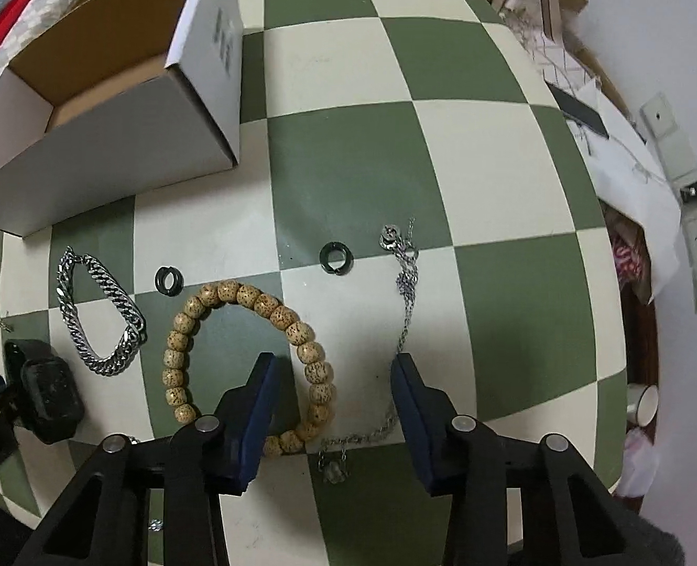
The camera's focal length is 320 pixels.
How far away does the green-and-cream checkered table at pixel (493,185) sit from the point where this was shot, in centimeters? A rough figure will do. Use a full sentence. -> The green-and-cream checkered table at pixel (493,185) is at a depth of 14 cm.
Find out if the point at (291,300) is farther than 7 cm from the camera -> yep
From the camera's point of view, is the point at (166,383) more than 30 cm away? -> nope
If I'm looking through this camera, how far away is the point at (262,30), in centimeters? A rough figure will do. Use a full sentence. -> The distance from the camera to the point at (262,30) is 16 cm.
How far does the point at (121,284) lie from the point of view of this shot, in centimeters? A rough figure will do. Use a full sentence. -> The point at (121,284) has a depth from the camera of 14 cm.
